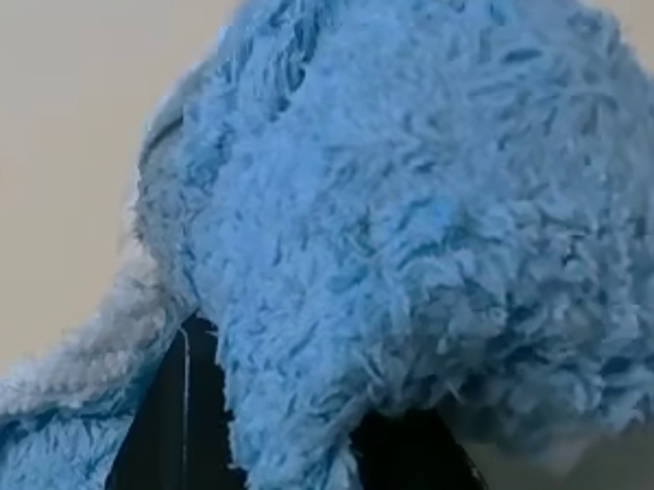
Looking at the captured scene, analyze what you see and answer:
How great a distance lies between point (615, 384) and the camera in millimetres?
91

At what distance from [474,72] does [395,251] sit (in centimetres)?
2.2

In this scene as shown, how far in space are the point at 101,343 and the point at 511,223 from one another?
2.08 inches

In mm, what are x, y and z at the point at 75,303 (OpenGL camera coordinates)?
(-64, -15, -212)

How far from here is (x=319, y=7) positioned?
102 millimetres

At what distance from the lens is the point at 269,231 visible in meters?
0.090

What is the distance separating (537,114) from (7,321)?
167 millimetres

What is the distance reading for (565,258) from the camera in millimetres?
85

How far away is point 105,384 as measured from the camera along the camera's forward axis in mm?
105

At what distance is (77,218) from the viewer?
22.7 cm

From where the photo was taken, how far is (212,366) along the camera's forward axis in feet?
0.306

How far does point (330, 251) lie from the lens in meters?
0.084

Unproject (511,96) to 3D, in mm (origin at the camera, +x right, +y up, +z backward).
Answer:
(18, 15, -90)

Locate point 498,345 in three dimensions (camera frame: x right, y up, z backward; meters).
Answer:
(0.016, -0.010, -0.086)

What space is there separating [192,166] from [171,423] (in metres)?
0.032

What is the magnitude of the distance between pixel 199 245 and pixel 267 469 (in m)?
0.030

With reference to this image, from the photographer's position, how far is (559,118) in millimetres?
89

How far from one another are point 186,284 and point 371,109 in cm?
3.0
